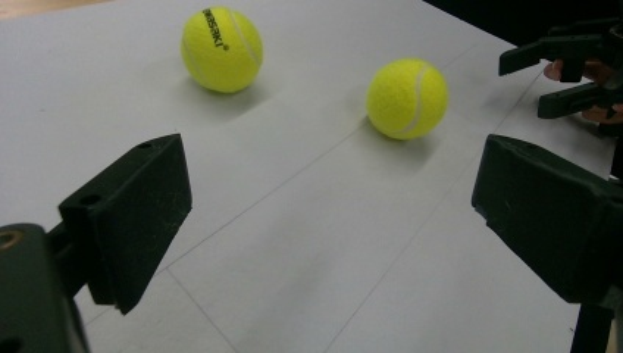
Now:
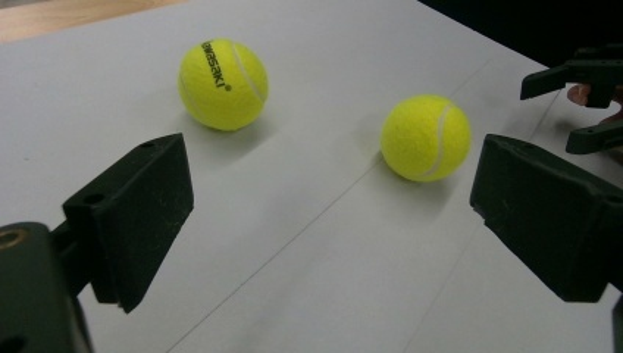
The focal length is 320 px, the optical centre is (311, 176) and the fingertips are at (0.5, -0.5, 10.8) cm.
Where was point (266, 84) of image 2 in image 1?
[261, 48]
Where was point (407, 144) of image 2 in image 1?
[389, 100]
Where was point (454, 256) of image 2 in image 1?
[433, 203]
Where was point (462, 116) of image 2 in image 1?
[438, 75]
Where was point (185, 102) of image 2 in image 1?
[187, 63]
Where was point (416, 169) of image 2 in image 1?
[397, 125]
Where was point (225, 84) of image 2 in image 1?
[223, 44]
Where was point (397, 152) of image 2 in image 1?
[380, 108]
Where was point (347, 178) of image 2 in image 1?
[335, 137]
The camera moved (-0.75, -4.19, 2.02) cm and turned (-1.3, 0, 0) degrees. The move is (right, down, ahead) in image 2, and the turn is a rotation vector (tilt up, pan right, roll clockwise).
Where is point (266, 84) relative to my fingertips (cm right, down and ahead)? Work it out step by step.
Match in image 1: (261, 48)
Lens distortion: small
Corrected for the turn = (261, 48) rotated by (1.3, 0, 0) degrees = (261, 39)
Shift in y = 39 − 84 = -45 px
Pixels from centre = 39 − 176 = -137 px
Depth = (focal length × move down − pixels from centre × move ahead) / shift = (320 × (-4.19) − (-137) × 2.02) / (-45) = (-1340.8 − (-276.74)) / (-45) = -1064.06 / (-45) = 23.6 cm
Right of the camera = (x − centre x) × depth / focal length = (266 − 311) × 23.6 / 320 = -3.3 cm
Down from the camera = (y − centre y) × depth / focal length = (84 − 176) × 23.6 / 320 = -6.8 cm
Offset = (right, down, depth) − fingertips = (-3.3, -6.8, 23.6) − (0.5, -0.5, 10.8) = (-3.8, -6.3, 12.8) cm
Would closing now pinch that exact spot? no
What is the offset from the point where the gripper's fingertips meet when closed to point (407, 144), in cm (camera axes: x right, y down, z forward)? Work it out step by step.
Match in image 1: (389, 100)
Lens distortion: small
Corrected for the turn = (389, 100) rotated by (1.3, 0, 0) degrees = (389, 92)
Shift in y = 92 − 144 = -52 px
Pixels from centre = 92 − 176 = -84 px
Depth = (focal length × move down − pixels from centre × move ahead) / shift = (320 × (-4.19) − (-84) × 2.02) / (-52) = (-1340.8 − (-169.68)) / (-52) = -1171.12 / (-52) = 22.5 cm
Right of the camera = (x − centre x) × depth / focal length = (407 − 311) × 22.5 / 320 = 6.8 cm
Down from the camera = (y − centre y) × depth / focal length = (144 − 176) × 22.5 / 320 = -2.2 cm
Offset = (right, down, depth) − fingertips = (6.8, -2.2, 22.5) − (0.5, -0.5, 10.8) = (6.3, -1.7, 11.7) cm
Would closing now pinch that exact spot? no
